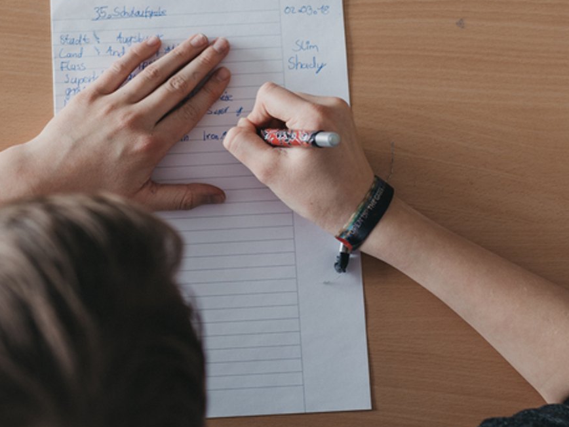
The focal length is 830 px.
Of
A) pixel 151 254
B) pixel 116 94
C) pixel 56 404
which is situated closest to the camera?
pixel 56 404

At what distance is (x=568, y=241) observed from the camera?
2.79ft

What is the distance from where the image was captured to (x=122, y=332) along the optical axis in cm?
42

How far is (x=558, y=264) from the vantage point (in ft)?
2.78

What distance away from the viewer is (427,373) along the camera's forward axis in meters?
0.81

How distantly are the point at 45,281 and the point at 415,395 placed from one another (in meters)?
0.49

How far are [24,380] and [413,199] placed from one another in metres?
0.53

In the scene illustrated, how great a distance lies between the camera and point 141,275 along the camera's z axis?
1.47 ft

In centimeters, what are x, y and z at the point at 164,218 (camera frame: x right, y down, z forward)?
(-11, 0, 78)

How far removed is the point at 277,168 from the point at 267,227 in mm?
62

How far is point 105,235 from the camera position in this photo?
17.7 inches

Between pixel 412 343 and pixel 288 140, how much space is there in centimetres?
23

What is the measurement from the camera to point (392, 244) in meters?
0.79

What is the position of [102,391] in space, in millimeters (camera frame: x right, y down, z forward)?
(-87, 86, 391)

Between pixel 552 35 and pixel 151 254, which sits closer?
pixel 151 254

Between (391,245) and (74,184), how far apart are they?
30 centimetres

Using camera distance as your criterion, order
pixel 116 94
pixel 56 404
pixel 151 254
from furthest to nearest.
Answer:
pixel 116 94
pixel 151 254
pixel 56 404

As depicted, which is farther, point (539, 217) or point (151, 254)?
point (539, 217)

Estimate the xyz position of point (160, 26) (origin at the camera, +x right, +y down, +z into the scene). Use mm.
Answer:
(-123, -186, 816)

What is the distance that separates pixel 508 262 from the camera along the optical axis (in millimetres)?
814

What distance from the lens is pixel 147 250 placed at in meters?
0.46

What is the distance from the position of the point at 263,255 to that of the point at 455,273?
6.9 inches

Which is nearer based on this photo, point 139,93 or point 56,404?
point 56,404
